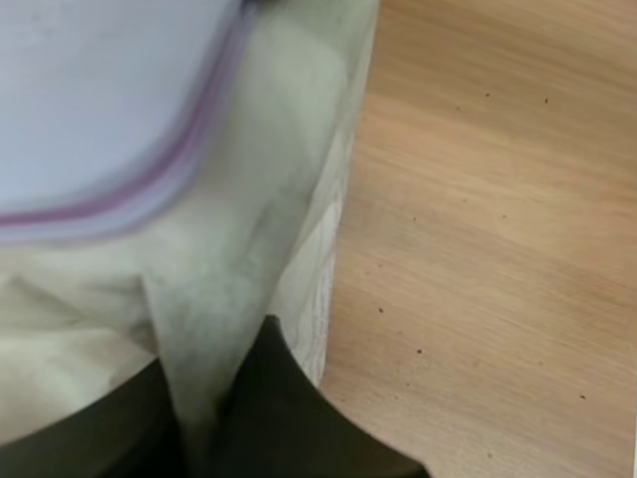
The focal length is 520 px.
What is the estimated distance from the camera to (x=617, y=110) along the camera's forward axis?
21.7cm

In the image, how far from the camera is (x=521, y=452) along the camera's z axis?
153 mm

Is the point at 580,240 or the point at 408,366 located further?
the point at 580,240

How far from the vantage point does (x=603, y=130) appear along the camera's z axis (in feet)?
0.693

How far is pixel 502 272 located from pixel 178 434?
132 millimetres

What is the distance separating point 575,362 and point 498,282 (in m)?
0.034

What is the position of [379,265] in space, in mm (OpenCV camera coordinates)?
(20, 9, 169)

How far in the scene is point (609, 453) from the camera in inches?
6.20

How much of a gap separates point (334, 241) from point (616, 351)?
9.9 centimetres

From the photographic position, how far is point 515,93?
21.1 cm

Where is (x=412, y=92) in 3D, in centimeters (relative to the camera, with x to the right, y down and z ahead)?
(3.6, -5.7, 20.2)

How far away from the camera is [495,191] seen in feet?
0.622

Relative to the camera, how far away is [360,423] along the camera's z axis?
0.485ft

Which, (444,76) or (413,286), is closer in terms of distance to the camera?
(413,286)

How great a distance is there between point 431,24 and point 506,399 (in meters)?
0.152

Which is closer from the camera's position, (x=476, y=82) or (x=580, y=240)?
(x=580, y=240)

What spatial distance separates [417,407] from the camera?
6.03 inches

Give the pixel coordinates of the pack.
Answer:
[260,256]
